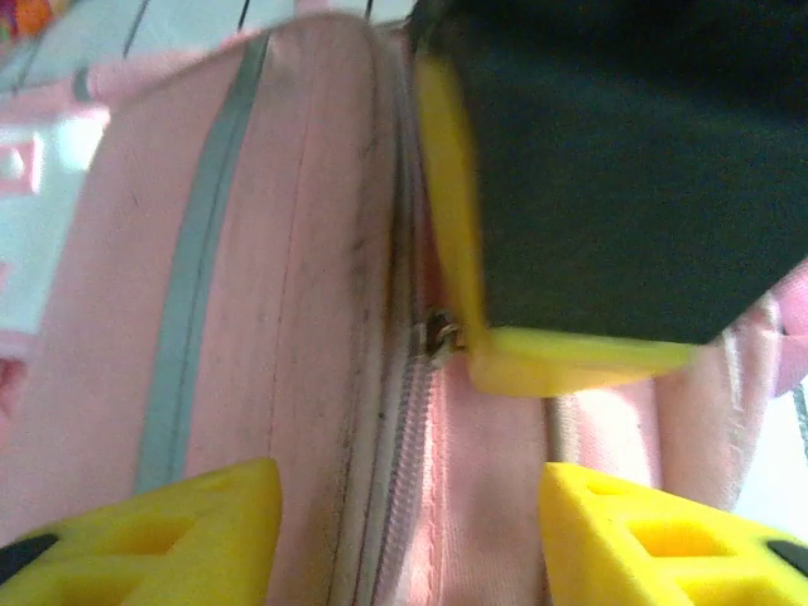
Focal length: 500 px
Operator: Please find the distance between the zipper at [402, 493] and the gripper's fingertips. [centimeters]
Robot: 0.5 centimeters.
